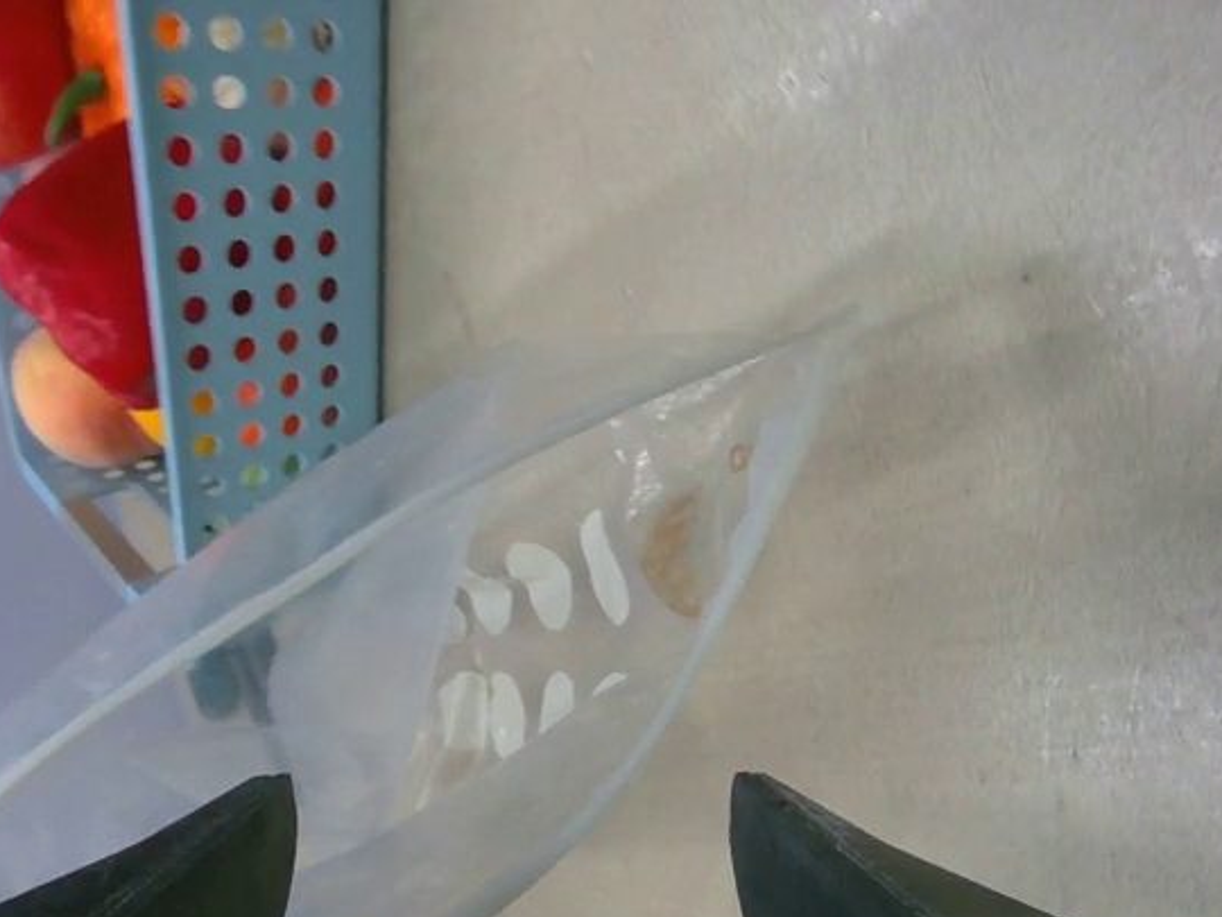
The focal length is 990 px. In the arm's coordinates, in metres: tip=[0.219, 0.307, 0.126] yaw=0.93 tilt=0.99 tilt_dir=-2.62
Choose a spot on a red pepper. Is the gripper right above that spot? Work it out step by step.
Red pepper: at (66, 238)
Spot straight below the gripper: (939, 605)
Error right in the picture ≈ -0.220 m
Error up in the picture ≈ 0.064 m
Picture right, in the arm's axes = (cos(yaw), sin(yaw)) = (cos(0.93), sin(0.93)) = (0.598, 0.802)
Picture up, in the arm's axes = (-sin(yaw), cos(yaw)) = (-0.802, 0.598)
Move = error right * picture right + error up * picture up = -0.220 * (0.598, 0.802) + 0.064 * (-0.802, 0.598) = (-0.183, -0.138) m
Target = tip + move = (0.219, 0.307) + (-0.183, -0.138) = (0.036, 0.169) m
Distance to move = sqrt((-0.183)^2 + (-0.138)^2) = 0.229 m
Lined up (within 0.02 m)? 0.229 >= 0.02, so no
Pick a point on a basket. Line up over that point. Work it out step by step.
Basket: at (252, 73)
Spot straight below the gripper: (939, 605)
Error right in the picture ≈ -0.192 m
Error up in the picture ≈ 0.108 m
Picture right, in the arm's axes = (cos(yaw), sin(yaw)) = (cos(0.93), sin(0.93)) = (0.598, 0.802)
Picture up, in the arm's axes = (-sin(yaw), cos(yaw)) = (-0.802, 0.598)
Move = error right * picture right + error up * picture up = -0.192 * (0.598, 0.802) + 0.108 * (-0.802, 0.598) = (-0.201, -0.089) m
Target = tip + move = (0.219, 0.307) + (-0.201, -0.089) = (0.018, 0.218) m
Distance to move = sqrt((-0.201)^2 + (-0.089)^2) = 0.220 m
Lined up already (within 0.02 m)? 0.220 >= 0.02, so no
